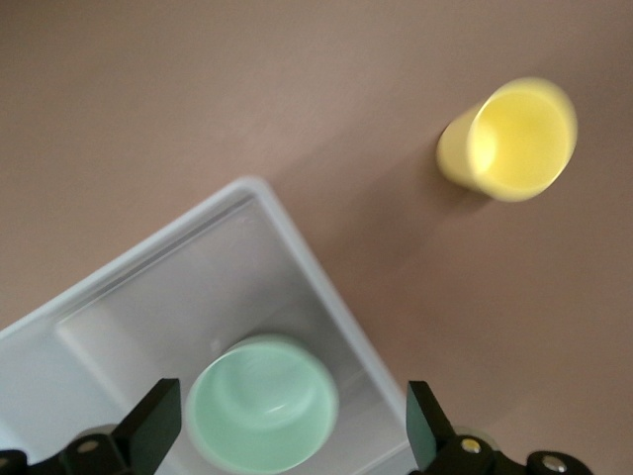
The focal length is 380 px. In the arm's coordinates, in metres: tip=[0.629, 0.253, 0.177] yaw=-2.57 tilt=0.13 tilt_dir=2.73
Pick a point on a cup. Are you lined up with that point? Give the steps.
Cup: at (506, 148)
Going straight down, the gripper lands at: (292, 273)
Offset right in the image ≈ 0.186 m
Offset up in the image ≈ 0.104 m
Image right, in the arm's axes = (cos(yaw), sin(yaw)) = (cos(-2.57), sin(-2.57)) = (-0.841, -0.541)
Image up, in the arm's axes = (-sin(yaw), cos(yaw)) = (0.541, -0.841)
Move = offset right * image right + offset up * image up = 0.186 * (-0.841, -0.541) + 0.104 * (0.541, -0.841) = (-0.100, -0.188) m
Target = tip + move = (0.629, 0.253) + (-0.100, -0.188) = (0.529, 0.065) m
Length of the move = sqrt((-0.100)^2 + (-0.188)^2) = 0.213 m
Lined up (within 0.02 m)? 0.213 >= 0.02, so no
